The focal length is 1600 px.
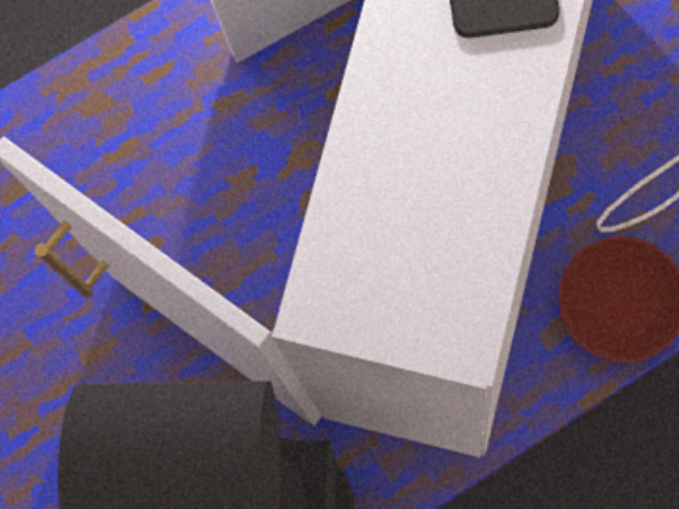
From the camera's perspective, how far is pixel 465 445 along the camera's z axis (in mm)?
1448

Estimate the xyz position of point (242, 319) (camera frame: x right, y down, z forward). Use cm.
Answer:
(-6.7, 4.5, 112.1)

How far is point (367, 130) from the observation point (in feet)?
3.760

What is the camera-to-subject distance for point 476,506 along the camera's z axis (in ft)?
7.522

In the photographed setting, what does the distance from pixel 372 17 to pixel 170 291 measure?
9.89 inches

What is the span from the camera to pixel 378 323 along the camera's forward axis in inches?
43.82

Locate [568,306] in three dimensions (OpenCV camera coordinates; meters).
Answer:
(0.218, 0.050, 1.519)

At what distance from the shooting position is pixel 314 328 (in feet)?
3.660

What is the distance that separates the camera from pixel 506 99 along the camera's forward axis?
114.4cm

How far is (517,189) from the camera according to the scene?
3.699 ft

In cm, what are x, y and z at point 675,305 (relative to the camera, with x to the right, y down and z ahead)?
(31.8, 4.8, 151.1)

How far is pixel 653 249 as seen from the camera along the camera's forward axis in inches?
59.65

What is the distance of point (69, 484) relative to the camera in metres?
0.888
